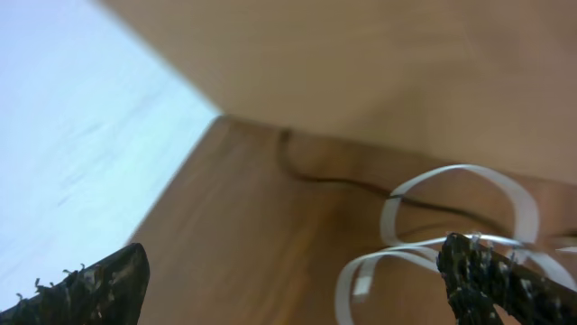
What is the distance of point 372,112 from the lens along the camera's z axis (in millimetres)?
307

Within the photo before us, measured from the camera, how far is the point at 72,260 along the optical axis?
470 millimetres

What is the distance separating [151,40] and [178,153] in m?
0.214

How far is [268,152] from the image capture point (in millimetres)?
460

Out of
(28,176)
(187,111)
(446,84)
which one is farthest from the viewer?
(187,111)

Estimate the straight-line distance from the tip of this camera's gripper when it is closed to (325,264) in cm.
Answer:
24.1

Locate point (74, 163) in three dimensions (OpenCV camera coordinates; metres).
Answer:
(-0.325, 0.004, 0.446)

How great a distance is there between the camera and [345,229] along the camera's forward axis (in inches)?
12.94

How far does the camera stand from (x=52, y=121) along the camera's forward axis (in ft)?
1.363

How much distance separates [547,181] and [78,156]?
0.587m

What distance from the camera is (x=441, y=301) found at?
250 mm

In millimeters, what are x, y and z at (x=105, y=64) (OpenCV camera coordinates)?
(-280, -149, 448)

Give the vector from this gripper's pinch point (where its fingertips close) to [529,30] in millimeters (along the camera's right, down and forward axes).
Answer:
(134, -107, 65)

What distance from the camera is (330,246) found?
32.7 centimetres

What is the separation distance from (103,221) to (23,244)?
102mm

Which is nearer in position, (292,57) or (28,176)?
(292,57)

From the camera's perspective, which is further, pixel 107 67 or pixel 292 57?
pixel 107 67

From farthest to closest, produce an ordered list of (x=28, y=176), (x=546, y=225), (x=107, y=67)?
(x=107, y=67) → (x=28, y=176) → (x=546, y=225)

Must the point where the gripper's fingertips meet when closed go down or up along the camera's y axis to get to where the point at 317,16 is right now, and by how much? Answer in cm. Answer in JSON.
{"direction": "up", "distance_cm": 14.7}

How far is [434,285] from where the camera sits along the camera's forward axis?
10.18 inches

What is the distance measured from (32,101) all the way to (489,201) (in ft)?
1.850

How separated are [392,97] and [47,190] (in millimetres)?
488

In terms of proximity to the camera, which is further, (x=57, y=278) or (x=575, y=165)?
(x=57, y=278)

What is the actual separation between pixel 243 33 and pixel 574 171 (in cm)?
31.6

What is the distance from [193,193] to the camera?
19.51 inches

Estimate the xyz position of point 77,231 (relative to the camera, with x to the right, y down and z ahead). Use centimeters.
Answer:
(-33.5, 11.3, 46.8)

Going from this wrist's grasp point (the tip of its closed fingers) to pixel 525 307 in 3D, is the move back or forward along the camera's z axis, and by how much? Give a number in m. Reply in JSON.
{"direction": "back", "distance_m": 0.033}
